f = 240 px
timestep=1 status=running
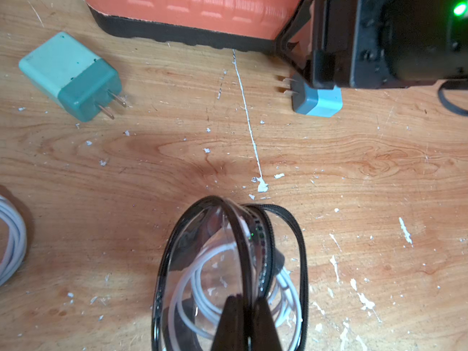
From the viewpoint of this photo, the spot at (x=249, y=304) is 86 mm away.
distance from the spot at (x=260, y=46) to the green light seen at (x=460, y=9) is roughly 166 mm
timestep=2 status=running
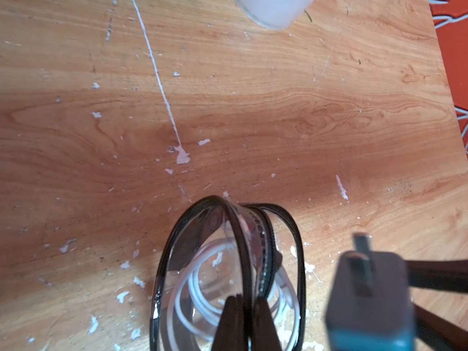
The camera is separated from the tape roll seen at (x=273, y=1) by 212 mm.
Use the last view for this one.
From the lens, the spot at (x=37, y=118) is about 147 mm away.
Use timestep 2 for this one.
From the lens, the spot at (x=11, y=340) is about 130 mm away.
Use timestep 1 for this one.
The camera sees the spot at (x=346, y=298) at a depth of 218 mm.
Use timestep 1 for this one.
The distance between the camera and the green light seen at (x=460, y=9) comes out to 103 mm.
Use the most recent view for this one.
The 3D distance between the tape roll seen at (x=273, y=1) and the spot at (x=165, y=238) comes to 207 mm.
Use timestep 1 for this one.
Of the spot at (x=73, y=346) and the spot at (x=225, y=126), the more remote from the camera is the spot at (x=225, y=126).
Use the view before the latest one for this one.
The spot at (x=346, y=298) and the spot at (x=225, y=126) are 187 mm apart.
